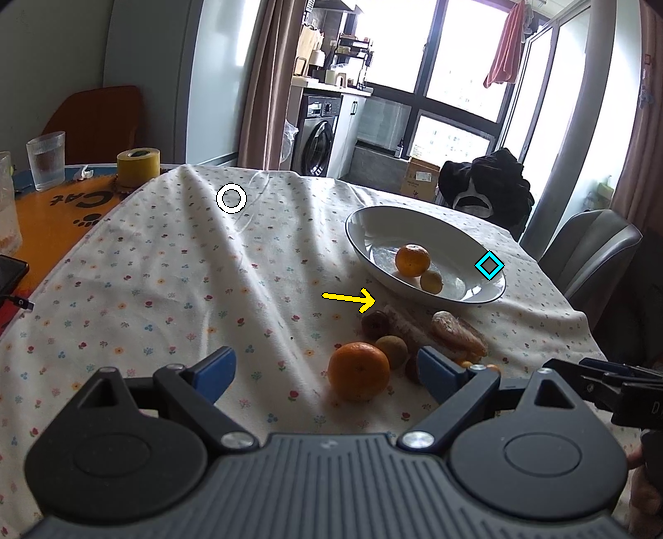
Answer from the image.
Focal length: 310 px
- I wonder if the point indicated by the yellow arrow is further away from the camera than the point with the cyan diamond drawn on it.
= No
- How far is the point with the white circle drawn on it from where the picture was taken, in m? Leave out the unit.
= 0.440
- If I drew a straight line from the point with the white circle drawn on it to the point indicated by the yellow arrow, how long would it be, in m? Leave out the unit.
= 0.272
